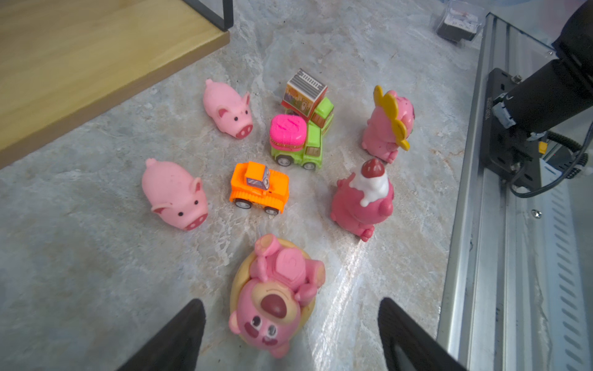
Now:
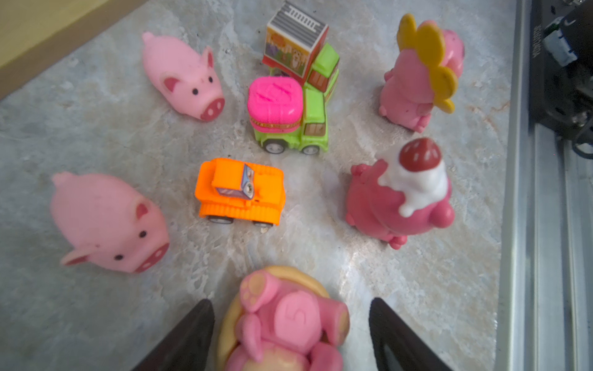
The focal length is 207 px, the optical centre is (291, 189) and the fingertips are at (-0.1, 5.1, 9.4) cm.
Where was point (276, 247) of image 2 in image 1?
[279, 229]
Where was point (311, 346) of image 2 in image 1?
[297, 285]
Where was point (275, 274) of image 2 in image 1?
[277, 242]
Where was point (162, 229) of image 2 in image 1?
[205, 204]
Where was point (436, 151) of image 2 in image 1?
[380, 166]
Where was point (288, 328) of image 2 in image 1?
[284, 267]
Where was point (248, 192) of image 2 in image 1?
[266, 184]
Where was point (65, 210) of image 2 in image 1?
[153, 180]
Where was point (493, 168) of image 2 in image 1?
[447, 196]
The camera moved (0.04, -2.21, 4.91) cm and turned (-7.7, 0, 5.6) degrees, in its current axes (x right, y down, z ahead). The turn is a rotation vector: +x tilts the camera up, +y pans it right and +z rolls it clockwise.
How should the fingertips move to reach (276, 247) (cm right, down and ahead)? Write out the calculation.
In image 1: (279, 229)
Lens distortion: small
Corrected for the turn = (279, 229) rotated by (7.7, 0, -5.6) degrees = (282, 202)
Shift in y = 202 - 247 = -45 px
Pixels from centre = 202 - 189 = 13 px
Depth = (focal length * move down - pixels from centre * move ahead) / shift = (207 * (-2.21) - 13 * 4.91) / (-45) = (-457.47 - 63.83) / (-45) = -521.3 / (-45) = 11.6 cm
Right of the camera: about -0.8 cm
Down from the camera: about 3.0 cm
From the fingertips = (right, down, depth) - fingertips = (-0.8, 3.0, 11.6) - (-0.1, 5.1, 9.4) = (-0.7, -2.1, 2.2) cm
Between the fingers? no
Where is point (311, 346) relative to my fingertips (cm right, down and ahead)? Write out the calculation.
In image 1: (297, 285)
Lens distortion: small
Corrected for the turn = (297, 285) rotated by (7.7, 0, -5.6) degrees = (304, 252)
Shift in y = 252 - 346 = -94 px
Pixels from centre = 252 - 189 = 63 px
Depth = (focal length * move down - pixels from centre * move ahead) / shift = (207 * (-2.21) - 63 * 4.91) / (-94) = (-457.47 - 309.33) / (-94) = -766.8 / (-94) = 8.2 cm
Right of the camera: about 0.8 cm
Down from the camera: about 5.7 cm
From the fingertips = (right, down, depth) - fingertips = (0.8, 5.7, 8.2) - (-0.1, 5.1, 9.4) = (0.9, 0.6, -1.2) cm
Between the fingers? yes
